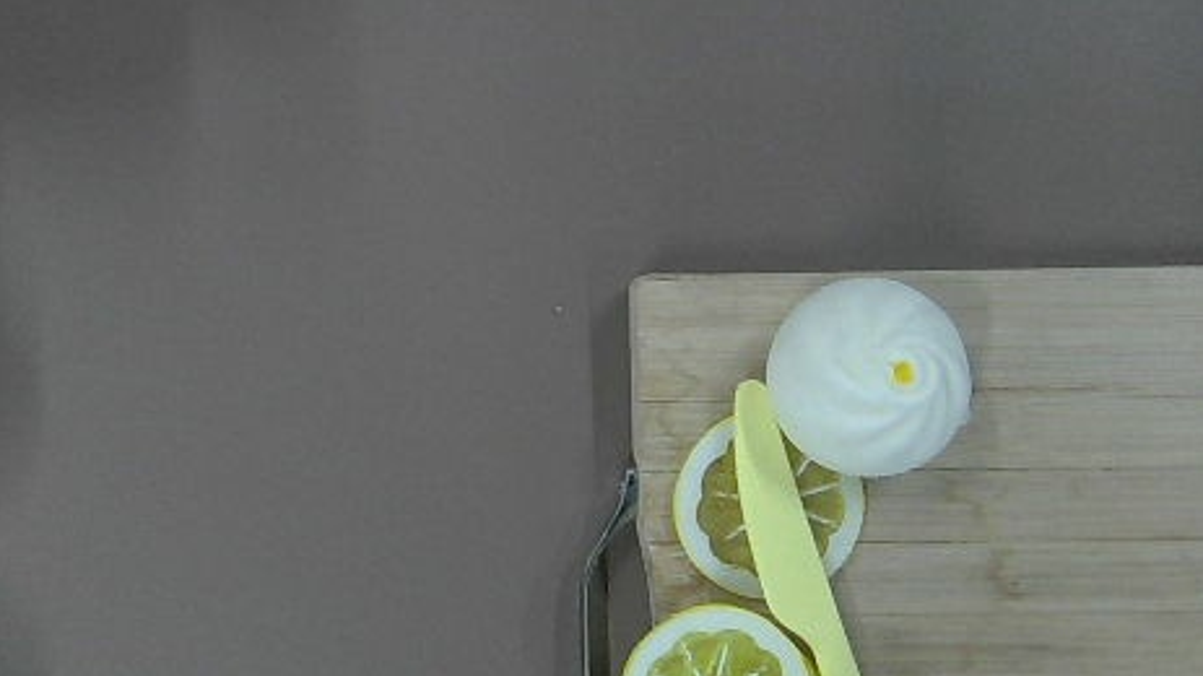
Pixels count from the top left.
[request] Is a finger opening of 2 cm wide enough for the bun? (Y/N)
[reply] N
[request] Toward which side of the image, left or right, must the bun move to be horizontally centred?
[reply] left
